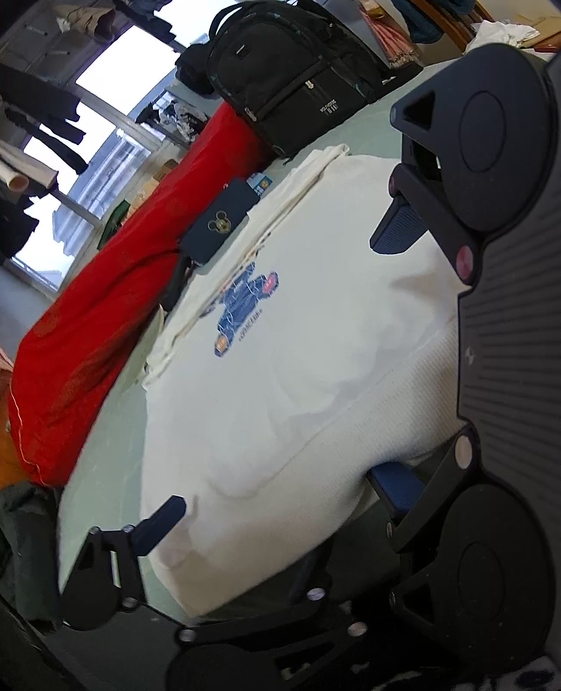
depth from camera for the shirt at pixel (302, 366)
20.9 cm
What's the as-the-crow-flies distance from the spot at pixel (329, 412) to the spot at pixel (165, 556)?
18.3 cm
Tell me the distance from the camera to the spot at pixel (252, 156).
74.3 cm
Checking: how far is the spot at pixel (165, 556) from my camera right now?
20.7 cm
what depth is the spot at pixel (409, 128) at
6.9 cm
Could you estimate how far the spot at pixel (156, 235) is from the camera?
73.4 cm
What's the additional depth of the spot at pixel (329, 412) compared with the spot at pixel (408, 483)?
6.6 cm
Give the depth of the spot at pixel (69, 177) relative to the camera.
184.9 cm
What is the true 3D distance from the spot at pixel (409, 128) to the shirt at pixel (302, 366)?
15.9 cm
